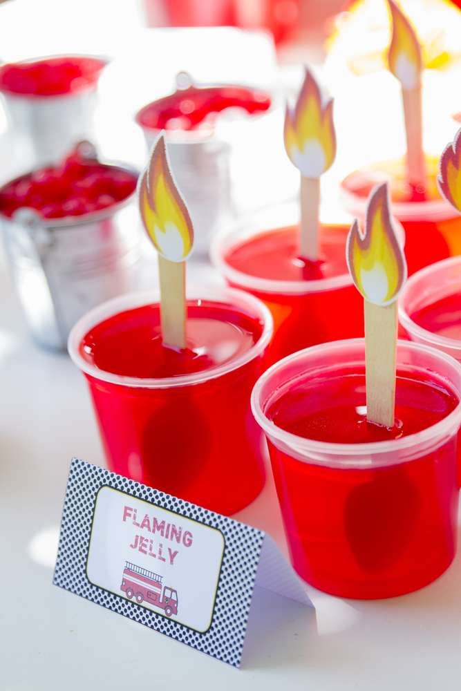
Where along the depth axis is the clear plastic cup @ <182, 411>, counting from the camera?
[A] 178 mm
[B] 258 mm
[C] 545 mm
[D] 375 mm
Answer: C
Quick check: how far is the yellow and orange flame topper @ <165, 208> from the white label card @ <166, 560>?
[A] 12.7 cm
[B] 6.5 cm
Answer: A
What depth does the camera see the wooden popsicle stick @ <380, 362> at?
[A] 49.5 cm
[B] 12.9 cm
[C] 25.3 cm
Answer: A
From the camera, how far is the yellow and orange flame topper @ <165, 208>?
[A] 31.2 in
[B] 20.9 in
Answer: B
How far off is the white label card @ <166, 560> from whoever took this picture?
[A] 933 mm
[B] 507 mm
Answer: B
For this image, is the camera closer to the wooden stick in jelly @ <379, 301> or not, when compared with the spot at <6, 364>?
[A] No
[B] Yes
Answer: B
